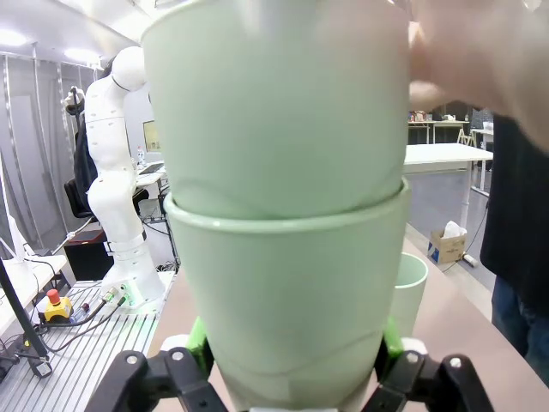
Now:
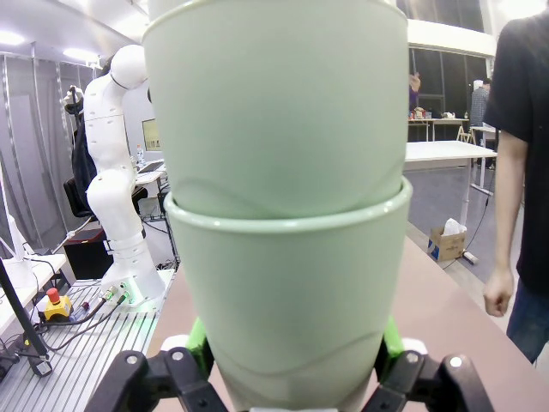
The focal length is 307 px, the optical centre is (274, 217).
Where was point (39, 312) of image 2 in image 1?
[40, 313]
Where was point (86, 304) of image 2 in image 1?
[86, 305]
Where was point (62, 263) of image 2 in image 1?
[62, 264]
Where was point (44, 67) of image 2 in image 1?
[45, 67]
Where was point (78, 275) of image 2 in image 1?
[78, 276]
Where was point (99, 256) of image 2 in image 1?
[100, 257]
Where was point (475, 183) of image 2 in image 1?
[475, 185]
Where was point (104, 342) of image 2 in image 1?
[104, 343]
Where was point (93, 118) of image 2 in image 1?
[93, 120]
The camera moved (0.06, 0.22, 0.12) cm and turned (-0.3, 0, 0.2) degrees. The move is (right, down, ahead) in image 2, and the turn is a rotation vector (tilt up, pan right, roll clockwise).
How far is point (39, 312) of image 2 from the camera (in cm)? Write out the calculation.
In image 1: (40, 313)
Lens distortion: too large to triangulate
Depth by eye ≈ 75.5 cm
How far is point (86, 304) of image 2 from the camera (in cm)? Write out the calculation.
In image 1: (86, 305)
Lens distortion: too large to triangulate
Depth by eye ≈ 81.3 cm
